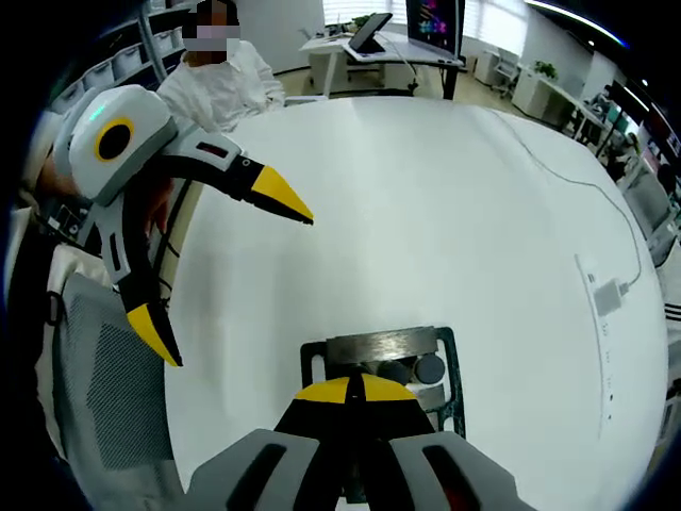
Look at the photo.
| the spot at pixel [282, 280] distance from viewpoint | 9in |
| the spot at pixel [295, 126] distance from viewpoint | 14in |
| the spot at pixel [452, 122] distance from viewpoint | 14in |
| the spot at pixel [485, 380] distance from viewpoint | 7in |
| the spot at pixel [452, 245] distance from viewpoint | 9in |
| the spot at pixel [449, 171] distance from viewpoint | 11in |
